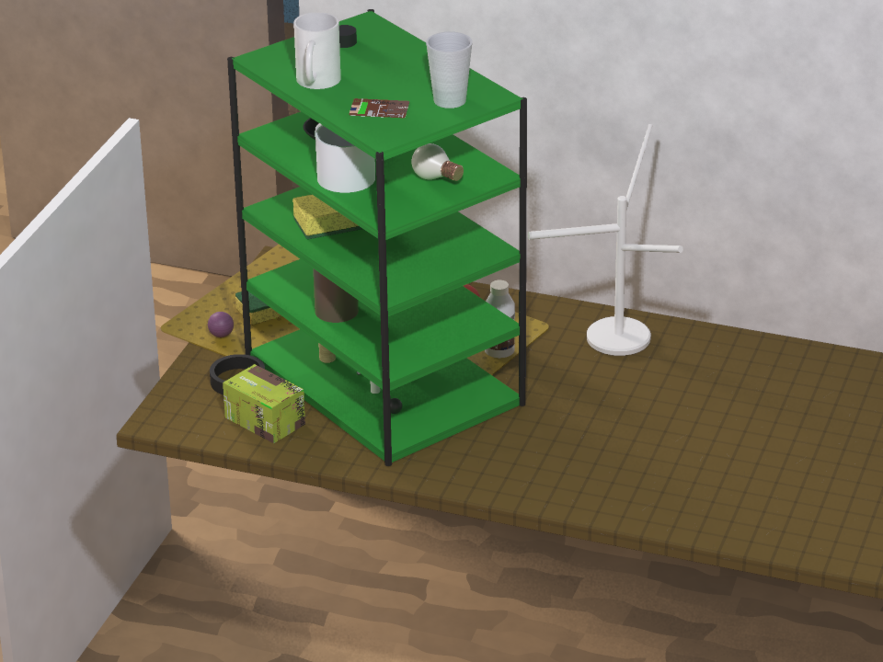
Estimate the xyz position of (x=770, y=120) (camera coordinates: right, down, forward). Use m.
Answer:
(0.565, -0.361, 4.727)

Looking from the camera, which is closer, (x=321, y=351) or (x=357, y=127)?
(x=357, y=127)

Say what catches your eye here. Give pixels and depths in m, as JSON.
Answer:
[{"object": "cup", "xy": [449, 67], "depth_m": 4.125}, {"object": "box", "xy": [264, 403], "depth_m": 4.386}]

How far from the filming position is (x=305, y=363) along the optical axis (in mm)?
4577

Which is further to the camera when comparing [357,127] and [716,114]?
[716,114]

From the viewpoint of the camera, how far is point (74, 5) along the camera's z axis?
19.487ft

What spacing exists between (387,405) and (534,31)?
2.783 ft

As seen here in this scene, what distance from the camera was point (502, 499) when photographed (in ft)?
14.03

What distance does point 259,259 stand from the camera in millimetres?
4891

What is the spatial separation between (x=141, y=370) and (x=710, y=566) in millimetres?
1147

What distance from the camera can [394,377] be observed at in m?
4.29

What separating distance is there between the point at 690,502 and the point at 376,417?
0.54 metres

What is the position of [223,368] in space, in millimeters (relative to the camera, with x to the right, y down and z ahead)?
(-363, 62, 4587)

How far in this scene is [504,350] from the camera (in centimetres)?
460.6

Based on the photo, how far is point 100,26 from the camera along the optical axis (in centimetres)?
594.5

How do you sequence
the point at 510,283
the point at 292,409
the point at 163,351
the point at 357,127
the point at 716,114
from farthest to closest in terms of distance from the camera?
1. the point at 163,351
2. the point at 510,283
3. the point at 716,114
4. the point at 292,409
5. the point at 357,127

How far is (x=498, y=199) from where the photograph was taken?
5.00 meters

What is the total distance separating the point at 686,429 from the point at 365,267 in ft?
1.93
